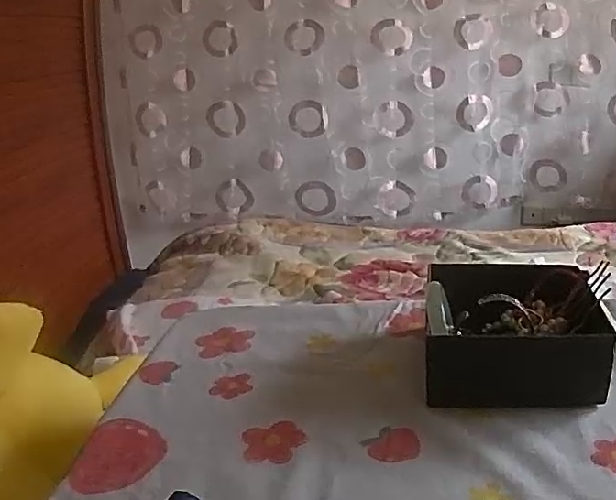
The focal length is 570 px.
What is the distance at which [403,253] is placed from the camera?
140.4 cm

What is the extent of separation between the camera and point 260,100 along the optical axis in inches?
84.45

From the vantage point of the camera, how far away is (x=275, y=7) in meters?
2.02

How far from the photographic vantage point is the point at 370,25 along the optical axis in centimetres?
200.7

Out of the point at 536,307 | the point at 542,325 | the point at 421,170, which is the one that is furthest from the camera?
the point at 421,170

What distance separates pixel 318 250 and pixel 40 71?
0.80 metres

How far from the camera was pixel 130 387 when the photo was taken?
43.5 centimetres

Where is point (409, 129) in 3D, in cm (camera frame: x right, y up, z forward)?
(37.5, 47.0, 212.6)

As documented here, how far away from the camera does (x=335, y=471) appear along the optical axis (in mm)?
318

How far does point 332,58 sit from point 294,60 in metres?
0.14

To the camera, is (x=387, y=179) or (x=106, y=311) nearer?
(x=106, y=311)

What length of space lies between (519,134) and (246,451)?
201.5 cm

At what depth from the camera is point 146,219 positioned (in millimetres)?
2352

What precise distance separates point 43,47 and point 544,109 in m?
1.77

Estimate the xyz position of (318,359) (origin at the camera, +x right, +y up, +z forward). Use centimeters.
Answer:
(0.8, -8.6, 44.3)

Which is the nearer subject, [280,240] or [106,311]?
[106,311]

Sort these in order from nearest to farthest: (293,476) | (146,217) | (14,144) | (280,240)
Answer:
(293,476) < (14,144) < (280,240) < (146,217)

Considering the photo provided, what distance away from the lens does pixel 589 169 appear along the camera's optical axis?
2.07 m

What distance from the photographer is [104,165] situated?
52.05 inches

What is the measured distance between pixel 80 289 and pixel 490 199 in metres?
1.61

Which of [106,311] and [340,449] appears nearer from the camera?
[340,449]

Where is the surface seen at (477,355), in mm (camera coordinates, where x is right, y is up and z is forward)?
(107, -67, 343)

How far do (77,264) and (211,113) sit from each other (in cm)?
115.1
